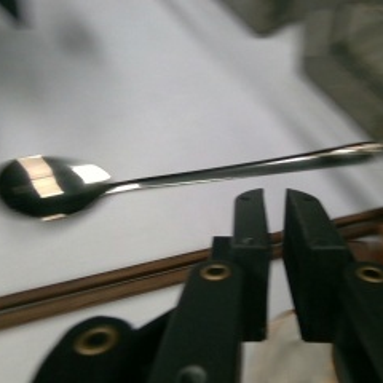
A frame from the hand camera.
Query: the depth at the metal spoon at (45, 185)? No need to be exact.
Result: approximately 176mm
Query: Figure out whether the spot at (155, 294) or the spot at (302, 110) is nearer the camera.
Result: the spot at (155, 294)
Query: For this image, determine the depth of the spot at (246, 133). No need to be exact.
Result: approximately 180mm
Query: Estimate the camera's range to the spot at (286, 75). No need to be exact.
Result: approximately 194mm
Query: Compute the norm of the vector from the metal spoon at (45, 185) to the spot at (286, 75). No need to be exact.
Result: approximately 140mm
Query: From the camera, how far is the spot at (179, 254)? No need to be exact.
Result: approximately 156mm
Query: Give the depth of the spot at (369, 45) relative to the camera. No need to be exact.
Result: approximately 190mm
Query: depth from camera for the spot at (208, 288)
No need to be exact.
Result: approximately 63mm
